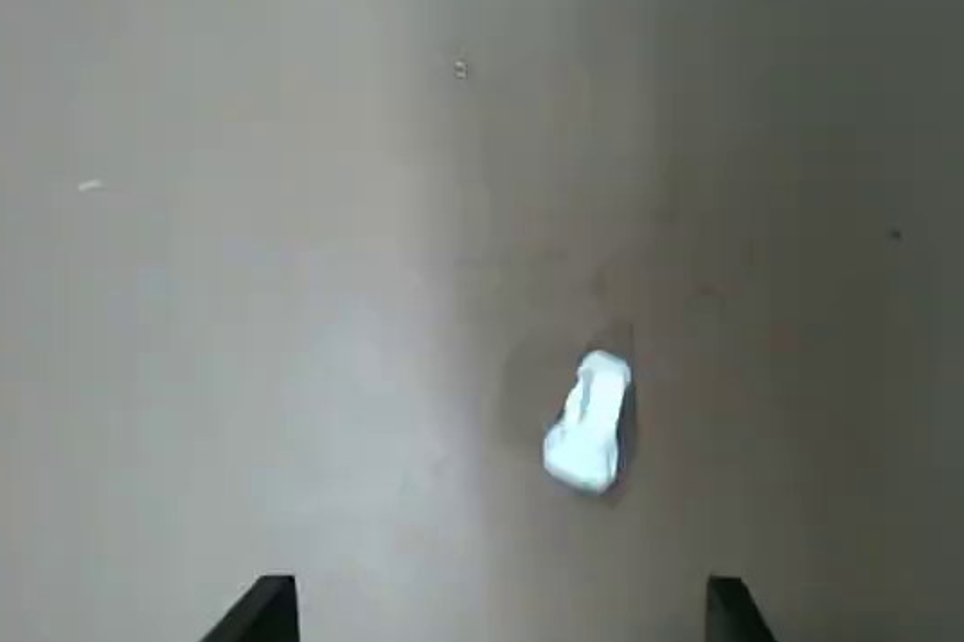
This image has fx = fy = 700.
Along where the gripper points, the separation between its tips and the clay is 5.5 in.
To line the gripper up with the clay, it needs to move 1.0 in right.
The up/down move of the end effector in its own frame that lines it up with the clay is 0.3 in up.
